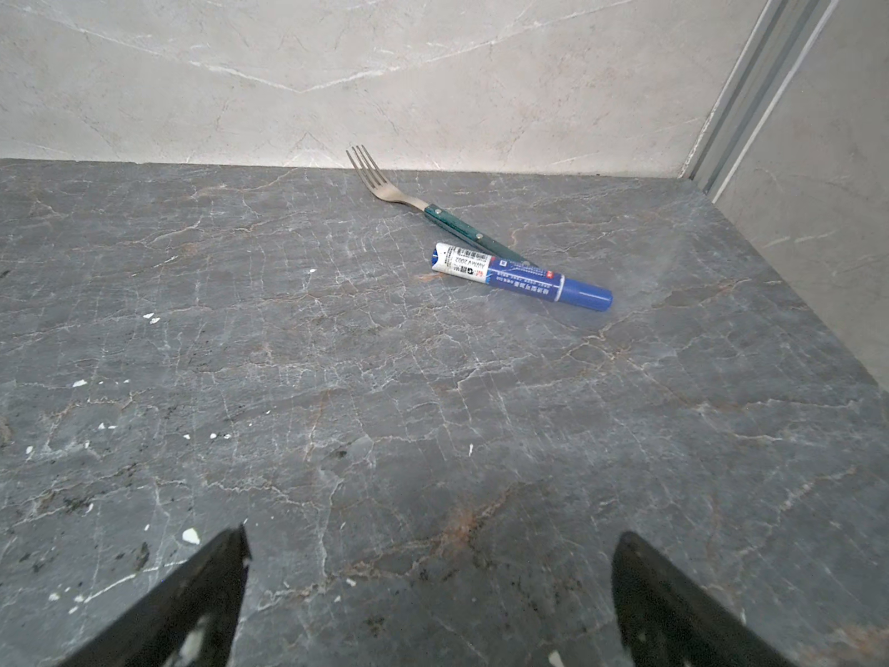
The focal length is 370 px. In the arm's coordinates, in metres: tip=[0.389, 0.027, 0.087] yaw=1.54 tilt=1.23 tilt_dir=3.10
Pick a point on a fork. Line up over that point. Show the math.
Fork: pixel (421, 207)
Spot straight below the gripper: (419, 614)
Gap right in the picture ≈ -0.002 m
Gap up in the picture ≈ 0.284 m
Picture right, in the arm's axes = (cos(yaw), sin(yaw)) = (cos(1.54), sin(1.54)) = (0.031, 1.000)
Picture up, in the arm's axes = (-sin(yaw), cos(yaw)) = (-1.000, 0.031)
Move = gap right × picture right + gap up × picture up = -0.002 × (0.031, 1.000) + 0.284 × (-1.000, 0.031) = (-0.284, 0.007) m
Goal = tip + move = (0.389, 0.027) + (-0.284, 0.007) = (0.105, 0.034) m
Length of the move = √((-0.284)² + 0.007²) = 0.284 m
Lined up already (within 0.02 m)? 0.284 ≥ 0.02, so no
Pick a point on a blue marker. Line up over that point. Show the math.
Blue marker: pixel (520, 277)
Spot straight below the gripper: (419, 614)
Gap right in the picture ≈ 0.068 m
Gap up in the picture ≈ 0.182 m
Picture right, in the arm's axes = (cos(yaw), sin(yaw)) = (cos(1.54), sin(1.54)) = (0.031, 1.000)
Picture up, in the arm's axes = (-sin(yaw), cos(yaw)) = (-1.000, 0.031)
Move = gap right × picture right + gap up × picture up = 0.068 × (0.031, 1.000) + 0.182 × (-1.000, 0.031) = (-0.180, 0.074) m
Goal = tip + move = (0.389, 0.027) + (-0.180, 0.074) = (0.209, 0.101) m
Length of the move = √((-0.180)² + 0.074²) = 0.195 m
Lined up already (within 0.02 m)? 0.195 ≥ 0.02, so no
